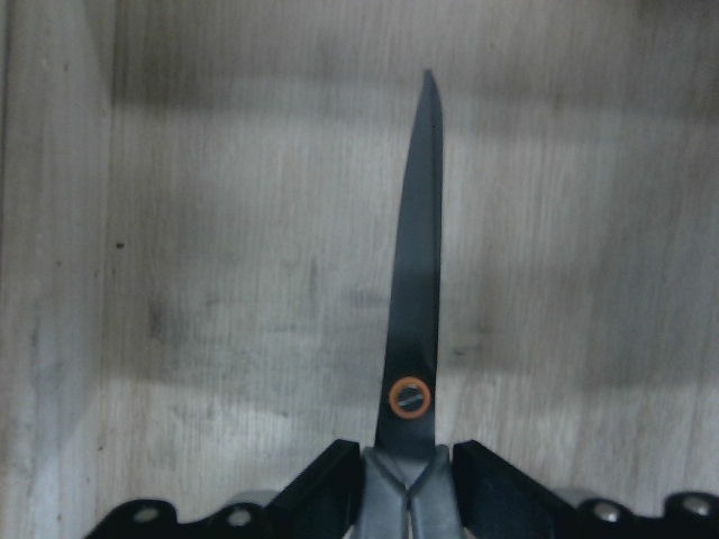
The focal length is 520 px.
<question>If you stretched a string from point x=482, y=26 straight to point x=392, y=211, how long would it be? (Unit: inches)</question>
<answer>2.6 inches</answer>
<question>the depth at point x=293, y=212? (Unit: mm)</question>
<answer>166 millimetres</answer>
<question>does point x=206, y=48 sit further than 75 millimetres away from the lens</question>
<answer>yes</answer>
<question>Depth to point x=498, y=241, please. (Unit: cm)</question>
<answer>17.1 centimetres</answer>
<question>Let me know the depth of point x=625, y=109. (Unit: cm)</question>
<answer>17.0 centimetres</answer>
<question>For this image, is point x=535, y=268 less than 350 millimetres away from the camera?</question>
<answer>yes</answer>
